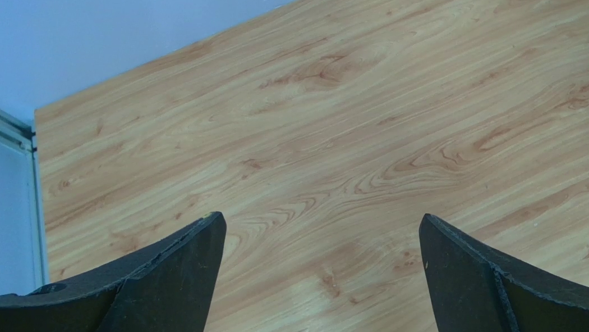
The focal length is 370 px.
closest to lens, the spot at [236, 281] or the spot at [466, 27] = the spot at [236, 281]
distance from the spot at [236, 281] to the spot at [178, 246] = 33.5 cm
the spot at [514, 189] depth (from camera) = 39.7 cm
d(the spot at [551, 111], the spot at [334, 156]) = 27.5 cm
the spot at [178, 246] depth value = 10.6 cm
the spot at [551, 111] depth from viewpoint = 42.5 cm
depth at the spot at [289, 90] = 51.6 cm
